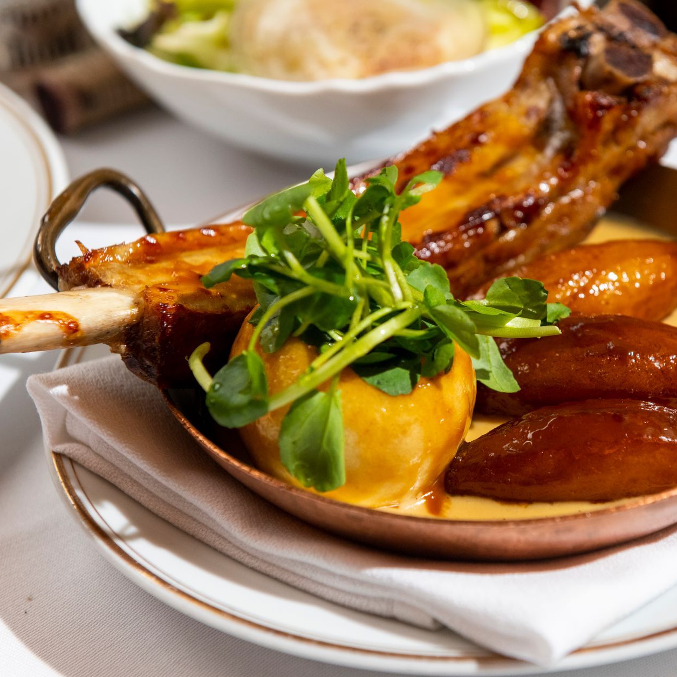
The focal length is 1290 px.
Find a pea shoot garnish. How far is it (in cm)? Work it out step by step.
Pixel: (353, 313)
Edge pixels: (192, 369), (537, 281)
Apparent size = √((537 − 192)² + (369 − 281)²) = 356 px
Physical size ≈ 9.6 cm
Depth = focal length × physical size / apparent size = 1290 × 9.6 / 356 = 34.8 cm
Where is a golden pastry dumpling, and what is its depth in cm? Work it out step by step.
Pixel: (373, 428)
Edge pixels: (243, 428), (460, 440)
Apparent size = √((460 − 243)² + (440 − 428)²) = 217 px
Physical size ≈ 6.0 cm
Depth = focal length × physical size / apparent size = 1290 × 6.0 / 217 = 35.7 cm
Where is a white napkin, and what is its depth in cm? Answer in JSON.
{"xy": [395, 582], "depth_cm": 33.6}
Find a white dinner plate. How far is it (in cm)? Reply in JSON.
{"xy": [410, 649], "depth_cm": 32.8}
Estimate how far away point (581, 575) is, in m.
0.342
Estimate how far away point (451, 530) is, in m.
0.333
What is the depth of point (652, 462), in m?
0.359
